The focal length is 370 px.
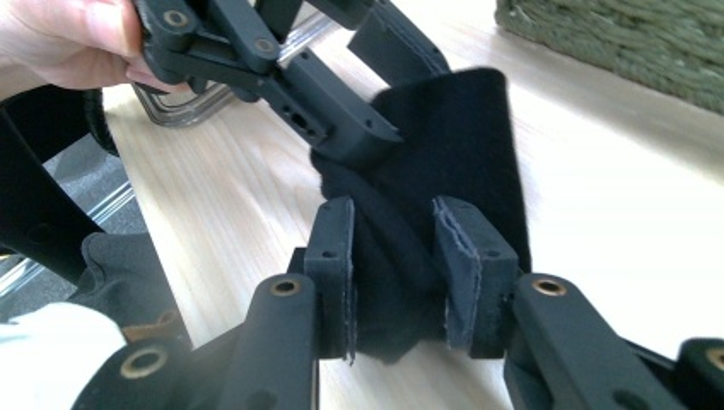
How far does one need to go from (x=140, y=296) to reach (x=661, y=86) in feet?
1.042

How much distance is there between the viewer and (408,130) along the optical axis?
0.326ft

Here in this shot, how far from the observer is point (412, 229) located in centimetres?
9.4

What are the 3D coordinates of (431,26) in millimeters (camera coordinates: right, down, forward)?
(39, -98, 204)

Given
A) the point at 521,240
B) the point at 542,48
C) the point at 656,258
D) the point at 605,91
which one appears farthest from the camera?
the point at 542,48

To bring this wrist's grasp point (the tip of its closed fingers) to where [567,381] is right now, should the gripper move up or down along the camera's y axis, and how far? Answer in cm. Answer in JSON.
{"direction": "down", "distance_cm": 1.6}

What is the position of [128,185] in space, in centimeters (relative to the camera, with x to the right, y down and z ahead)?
(-77.8, -6.1, 123.4)

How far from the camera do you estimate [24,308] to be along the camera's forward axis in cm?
107.3

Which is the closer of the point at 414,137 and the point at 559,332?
the point at 559,332

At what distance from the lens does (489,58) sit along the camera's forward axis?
178 mm

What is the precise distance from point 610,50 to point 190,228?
0.649ft

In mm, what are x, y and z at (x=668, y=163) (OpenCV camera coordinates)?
(106, -14, 127)

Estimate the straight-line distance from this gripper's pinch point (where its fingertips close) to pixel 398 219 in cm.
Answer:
1.8

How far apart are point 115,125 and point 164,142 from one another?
5.4cm

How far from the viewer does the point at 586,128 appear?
143mm

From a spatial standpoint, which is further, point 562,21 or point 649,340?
point 562,21

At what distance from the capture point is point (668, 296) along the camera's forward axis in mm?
107

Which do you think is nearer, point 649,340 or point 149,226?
point 649,340

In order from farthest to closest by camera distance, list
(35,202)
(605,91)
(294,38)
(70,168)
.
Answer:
(70,168) > (35,202) > (294,38) > (605,91)

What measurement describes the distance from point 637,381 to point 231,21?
11.6 centimetres

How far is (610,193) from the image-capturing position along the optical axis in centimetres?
12.7

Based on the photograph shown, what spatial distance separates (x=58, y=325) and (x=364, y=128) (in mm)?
248

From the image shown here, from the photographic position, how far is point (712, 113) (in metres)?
0.131

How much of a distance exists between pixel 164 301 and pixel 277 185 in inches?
5.72

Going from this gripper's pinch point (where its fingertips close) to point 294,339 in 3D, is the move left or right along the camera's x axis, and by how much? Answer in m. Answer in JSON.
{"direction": "left", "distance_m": 0.019}

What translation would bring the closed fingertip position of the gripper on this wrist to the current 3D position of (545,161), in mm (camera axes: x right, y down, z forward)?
(62, -23, 29)

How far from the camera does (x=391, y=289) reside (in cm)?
8.4
